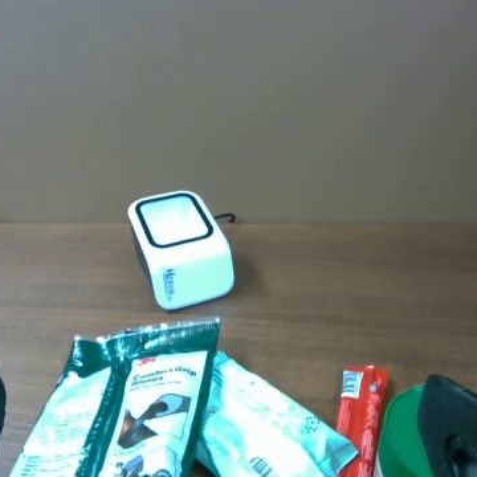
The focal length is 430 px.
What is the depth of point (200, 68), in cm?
55.8
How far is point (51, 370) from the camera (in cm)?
38.3
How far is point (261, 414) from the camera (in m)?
0.287
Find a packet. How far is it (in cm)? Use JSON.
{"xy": [117, 428], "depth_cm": 28.5}
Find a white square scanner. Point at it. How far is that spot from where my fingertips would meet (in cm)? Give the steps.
Where the fingertips would meet: at (210, 395), depth ≈ 9.5 cm
White square scanner: at (179, 237), depth ≈ 45.5 cm
Ahead = object depth − fingertip depth = 45.5 − 9.5 = 36.0 cm
Right of the fingertips ≈ -3.4 cm
Down from the fingertips ≈ -3.4 cm
Straight-line distance = √(ahead² + right² + down²) = √(36.0² + (-3.4)² + (-3.4)²) = 36.3 cm
